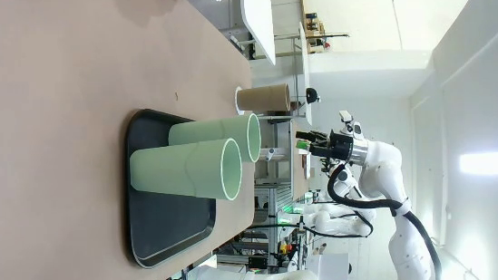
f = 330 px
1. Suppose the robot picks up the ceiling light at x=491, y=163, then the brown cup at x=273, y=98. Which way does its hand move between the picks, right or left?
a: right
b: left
b
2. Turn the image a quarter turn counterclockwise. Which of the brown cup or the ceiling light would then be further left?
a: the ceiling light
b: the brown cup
b
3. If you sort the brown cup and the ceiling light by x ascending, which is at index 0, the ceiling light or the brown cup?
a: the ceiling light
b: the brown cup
b
